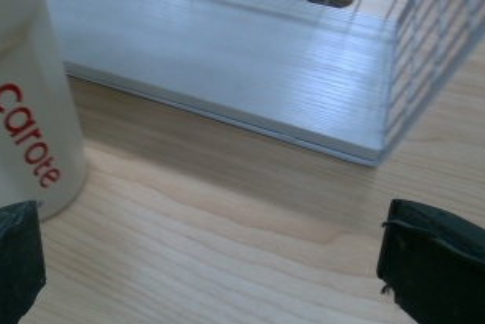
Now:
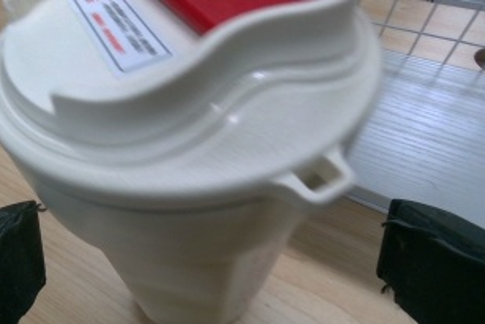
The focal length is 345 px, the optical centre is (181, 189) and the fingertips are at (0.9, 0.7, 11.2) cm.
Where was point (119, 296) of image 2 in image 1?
out of view
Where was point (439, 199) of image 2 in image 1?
[244, 98]
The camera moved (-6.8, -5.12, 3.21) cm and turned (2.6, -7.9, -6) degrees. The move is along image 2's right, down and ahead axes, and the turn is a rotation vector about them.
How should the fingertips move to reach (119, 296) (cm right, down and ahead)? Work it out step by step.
Match in image 1: out of view, so can't triangulate
Estimated depth ≈ 18.6 cm
Right of the camera = (x − centre x) × depth ÷ focal length = (119 − 181) × 18.6 ÷ 345 = -3.3 cm
Down from the camera = (y − centre y) × depth ÷ focal length = (296 − 189) × 18.6 ÷ 345 = 5.8 cm
From the fingertips = (right, down, depth) − fingertips = (-3.3, 5.8, 18.6) − (0.9, 0.7, 11.2) = (-4.2, 5.1, 7.4) cm
Between the fingers? no
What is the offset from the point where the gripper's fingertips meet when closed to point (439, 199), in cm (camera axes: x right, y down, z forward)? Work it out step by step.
Match in image 1: (244, 98)
Lens distortion: small
With the camera's turn undone = (244, 98) rotated by (-2.6, 7.9, 6) degrees = (302, 121)
Disparity in x = 302 − 439 = -137 px
Pixels from centre = 302 − 181 = 121 px
Depth = (focal length × move right − pixels from centre × move ahead) ÷ disparity = (345 × (-6.8) − 121 × 3.21) ÷ (-137) = (-2346 − 388.41) ÷ (-137) = -2734.41 ÷ (-137) = 20.0 cm
Right of the camera ≈ 15.2 cm
Down from the camera ≈ 0.6 cm
From the fingertips = (right, down, depth) − fingertips = (15.2, 0.6, 20.0) − (0.9, 0.7, 11.2) = (14.3, -0.1, 8.8) cm
Between the fingers? no
